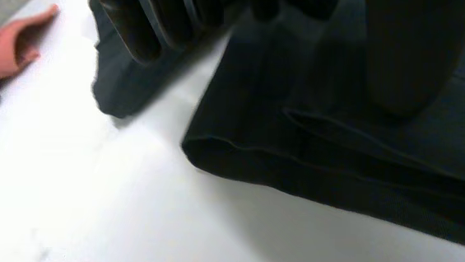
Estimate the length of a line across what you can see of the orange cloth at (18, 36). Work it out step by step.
True size ≈ 5.6 cm
Edges: (12, 20), (29, 63)
Apparent size = √((29 - 12)² + (63 - 20)²) = 46 px
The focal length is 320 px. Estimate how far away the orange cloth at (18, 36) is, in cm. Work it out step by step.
Depth = focal length · true size / apparent size = 320 · 5.6 / 46 = 39.0 cm
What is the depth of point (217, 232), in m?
0.16
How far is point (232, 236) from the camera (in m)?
0.15
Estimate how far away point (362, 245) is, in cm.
13.1
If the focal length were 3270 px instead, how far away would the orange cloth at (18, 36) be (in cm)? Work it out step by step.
Depth = focal length · true size / apparent size = 3270 · 5.6 / 46 = 398.1 cm
